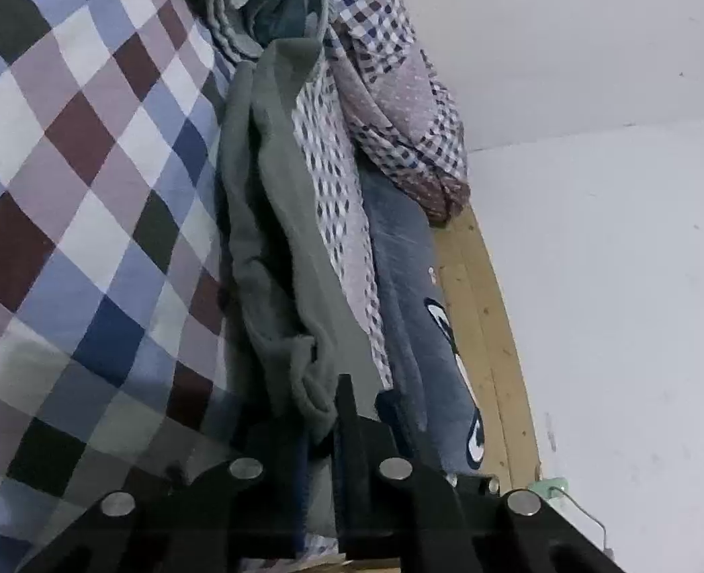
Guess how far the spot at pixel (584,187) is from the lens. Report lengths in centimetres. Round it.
155

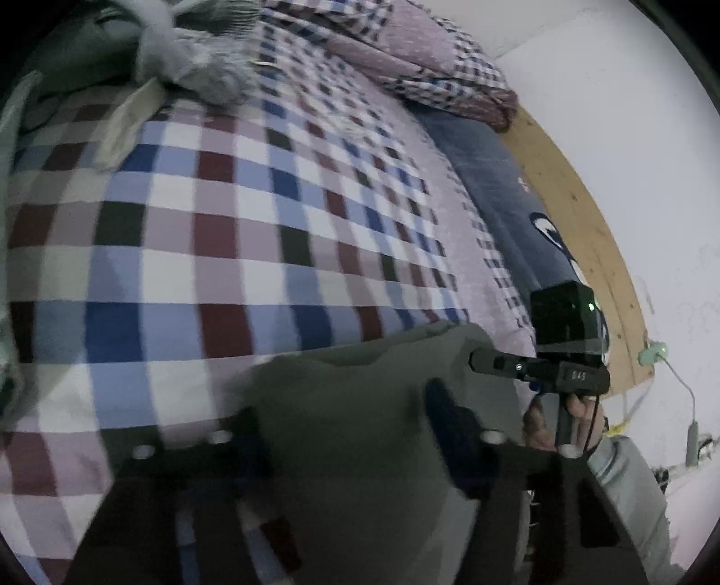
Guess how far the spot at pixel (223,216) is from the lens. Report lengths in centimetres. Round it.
13

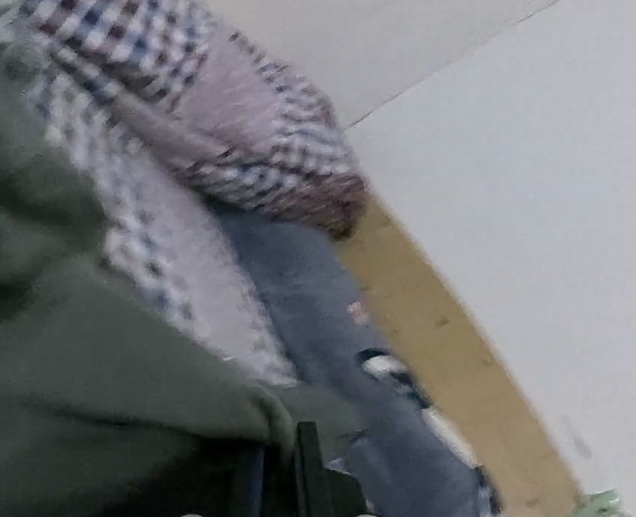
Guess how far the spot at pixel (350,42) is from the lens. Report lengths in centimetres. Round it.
139

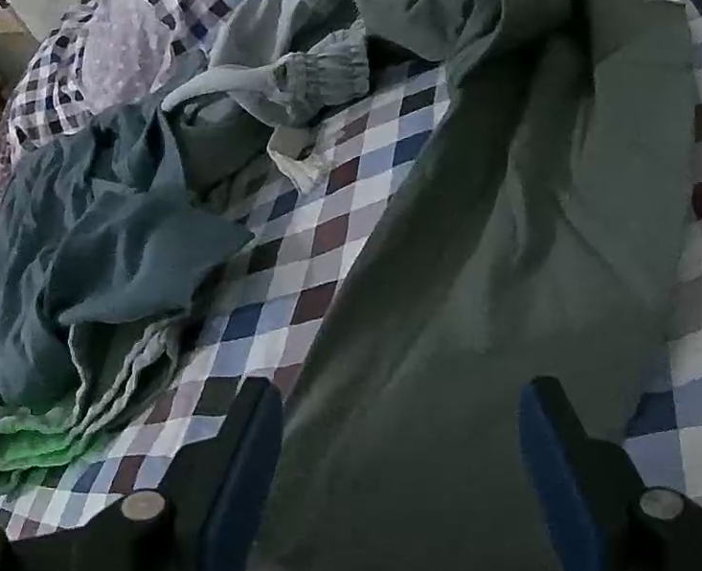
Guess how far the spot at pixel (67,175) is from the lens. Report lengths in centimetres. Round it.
49

